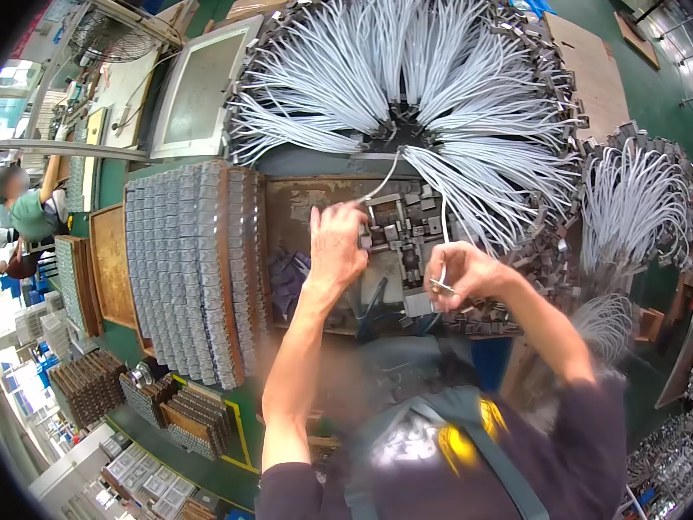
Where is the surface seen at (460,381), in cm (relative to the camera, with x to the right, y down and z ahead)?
(17.7, 19.2, 36.1)

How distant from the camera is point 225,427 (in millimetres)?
1684

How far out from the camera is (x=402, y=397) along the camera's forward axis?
35.6cm

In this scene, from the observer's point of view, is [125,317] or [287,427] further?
[125,317]

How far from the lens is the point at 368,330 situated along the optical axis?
0.597m

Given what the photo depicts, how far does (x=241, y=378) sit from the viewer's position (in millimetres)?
548

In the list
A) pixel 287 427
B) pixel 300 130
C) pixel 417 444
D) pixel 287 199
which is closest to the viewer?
pixel 417 444

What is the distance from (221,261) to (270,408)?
297mm

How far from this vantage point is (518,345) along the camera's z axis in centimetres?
69.3

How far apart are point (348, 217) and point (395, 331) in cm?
35.7

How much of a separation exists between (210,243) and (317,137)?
308 mm

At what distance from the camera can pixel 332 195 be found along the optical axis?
2.084ft

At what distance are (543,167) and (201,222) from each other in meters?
0.696

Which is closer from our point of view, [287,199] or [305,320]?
[305,320]

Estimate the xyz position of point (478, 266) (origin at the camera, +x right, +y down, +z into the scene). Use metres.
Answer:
(0.170, 0.009, 0.315)

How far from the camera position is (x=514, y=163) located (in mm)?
441

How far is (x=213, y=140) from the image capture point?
66.9cm

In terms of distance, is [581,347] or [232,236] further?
[232,236]

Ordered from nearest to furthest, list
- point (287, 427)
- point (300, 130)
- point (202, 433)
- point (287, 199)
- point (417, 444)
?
point (417, 444), point (287, 427), point (300, 130), point (287, 199), point (202, 433)

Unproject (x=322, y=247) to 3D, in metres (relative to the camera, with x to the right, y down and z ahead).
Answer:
(-0.034, -0.018, 0.388)

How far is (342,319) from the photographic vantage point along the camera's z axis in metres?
0.668

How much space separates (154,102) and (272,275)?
3.081ft

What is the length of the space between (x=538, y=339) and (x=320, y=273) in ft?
1.158
